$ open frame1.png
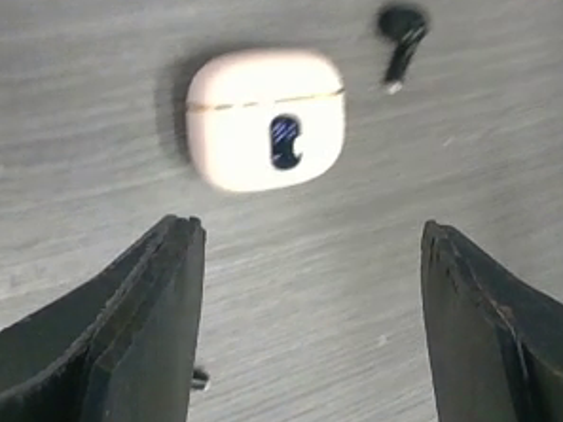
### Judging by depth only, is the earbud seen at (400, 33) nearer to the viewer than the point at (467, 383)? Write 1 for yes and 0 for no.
0

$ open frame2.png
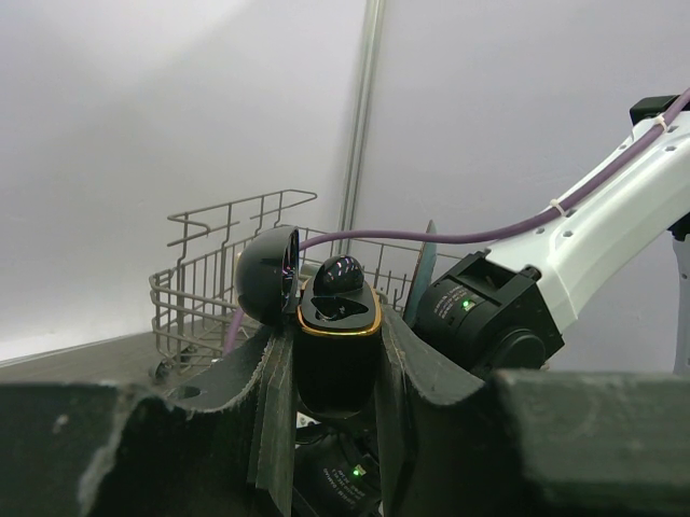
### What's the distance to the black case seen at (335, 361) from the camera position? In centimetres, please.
10.6 cm

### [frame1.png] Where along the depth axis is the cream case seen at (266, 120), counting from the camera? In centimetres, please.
23.1 cm

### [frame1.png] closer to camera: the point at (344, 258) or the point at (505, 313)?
the point at (505, 313)

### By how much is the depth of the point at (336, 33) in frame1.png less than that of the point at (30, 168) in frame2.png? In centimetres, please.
31.0 cm

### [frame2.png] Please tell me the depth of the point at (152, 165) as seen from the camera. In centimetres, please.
69.5 cm

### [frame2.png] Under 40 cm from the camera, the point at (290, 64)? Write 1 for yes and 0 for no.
0

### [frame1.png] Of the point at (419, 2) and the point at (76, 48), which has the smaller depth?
the point at (76, 48)

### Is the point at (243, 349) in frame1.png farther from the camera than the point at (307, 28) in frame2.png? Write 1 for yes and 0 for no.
0

